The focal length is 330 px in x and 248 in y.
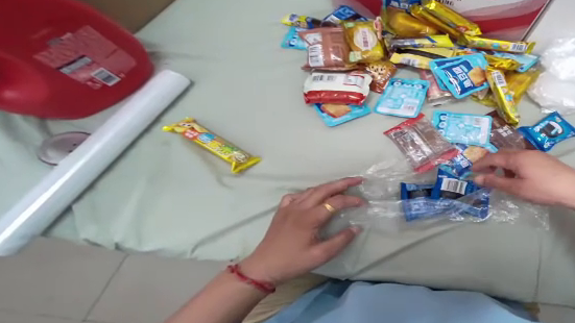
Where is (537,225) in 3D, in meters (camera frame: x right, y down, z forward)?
(0.300, 0.115, 0.346)

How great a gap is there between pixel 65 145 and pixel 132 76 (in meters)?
0.136

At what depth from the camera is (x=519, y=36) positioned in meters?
0.429

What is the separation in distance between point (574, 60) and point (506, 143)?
0.647 feet

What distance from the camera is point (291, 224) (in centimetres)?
38.6

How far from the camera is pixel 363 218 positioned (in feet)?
1.308

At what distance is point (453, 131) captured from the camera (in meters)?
0.424

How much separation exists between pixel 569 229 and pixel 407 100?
0.324m

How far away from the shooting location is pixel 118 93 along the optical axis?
22.02 inches

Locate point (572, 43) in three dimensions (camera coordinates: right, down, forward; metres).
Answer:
(0.392, -0.227, 0.352)

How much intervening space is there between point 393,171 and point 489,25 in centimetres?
35.5

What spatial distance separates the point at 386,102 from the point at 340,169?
0.148 m

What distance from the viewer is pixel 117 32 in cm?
50.5

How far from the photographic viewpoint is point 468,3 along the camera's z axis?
1.343ft

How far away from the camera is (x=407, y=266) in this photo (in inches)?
15.67

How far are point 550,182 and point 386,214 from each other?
0.682ft

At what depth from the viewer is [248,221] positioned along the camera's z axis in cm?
46.7

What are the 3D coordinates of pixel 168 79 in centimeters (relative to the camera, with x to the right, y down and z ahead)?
(-14.7, -14.8, 53.7)
